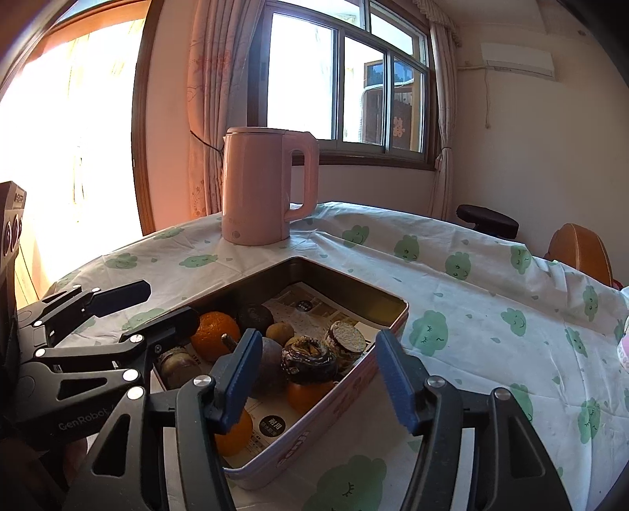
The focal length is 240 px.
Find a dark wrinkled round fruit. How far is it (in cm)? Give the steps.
Position in the image: (252, 316)
Endpoints: (236, 316), (274, 321)
Apparent span = √((274 − 236)² + (321 − 316)²) = 38 px
True span ≈ 3.7 cm
Depth = focal length × true span / apparent span = 240 × 3.7 / 38 = 23.4 cm
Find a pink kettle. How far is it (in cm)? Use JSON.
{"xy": [258, 213], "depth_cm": 40.7}
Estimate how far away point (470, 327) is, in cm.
23.3
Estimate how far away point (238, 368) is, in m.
0.084
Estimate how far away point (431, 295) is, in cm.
29.1
